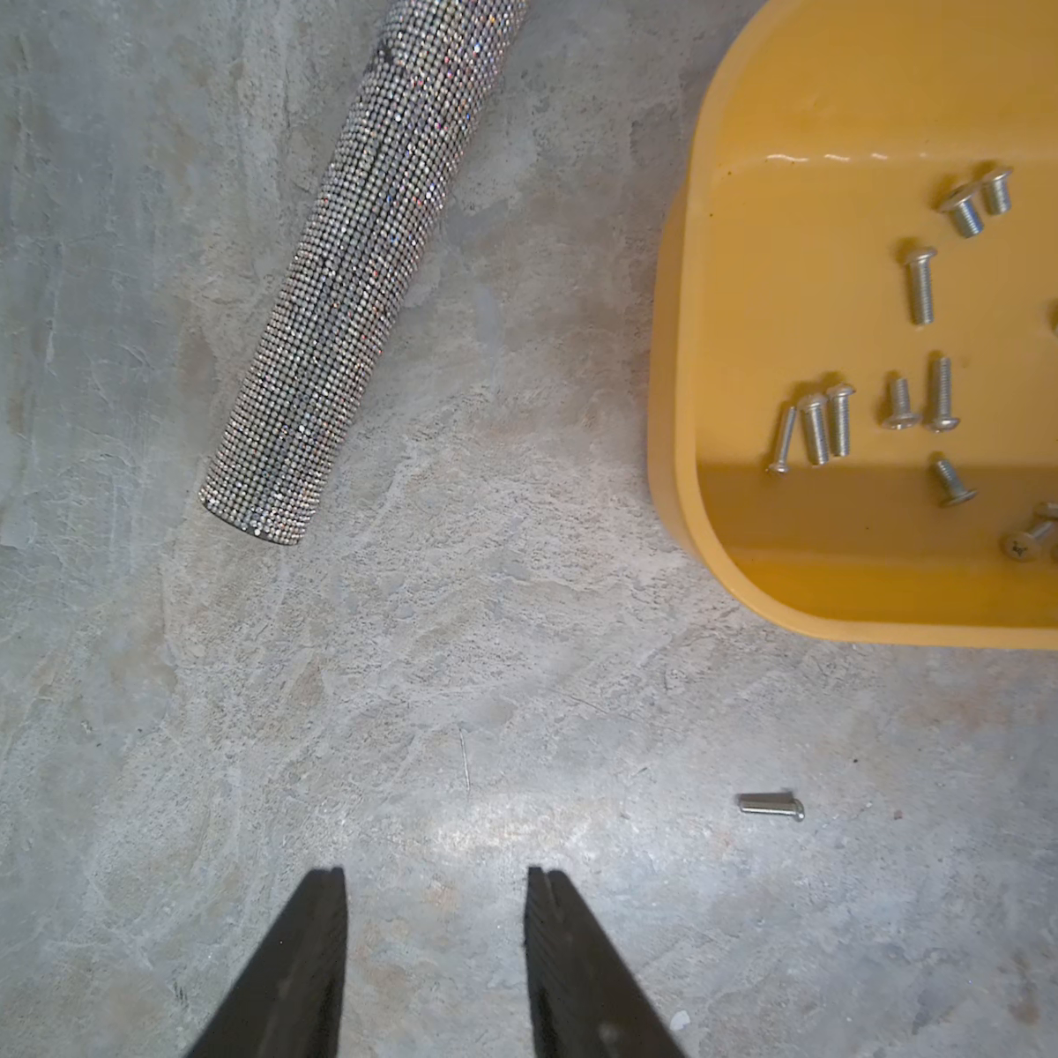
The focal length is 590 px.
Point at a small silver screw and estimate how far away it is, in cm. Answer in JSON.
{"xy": [905, 416], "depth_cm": 20.8}
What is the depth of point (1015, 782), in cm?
22.6
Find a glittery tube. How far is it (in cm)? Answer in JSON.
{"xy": [441, 46], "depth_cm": 17.4}
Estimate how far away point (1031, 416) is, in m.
0.210
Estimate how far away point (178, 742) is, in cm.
23.8
